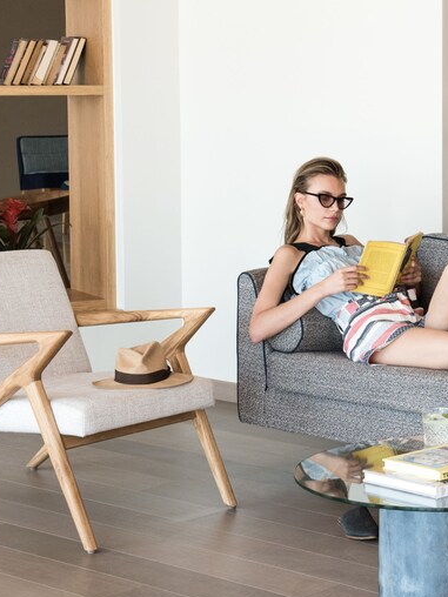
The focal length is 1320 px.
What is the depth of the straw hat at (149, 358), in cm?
422.3
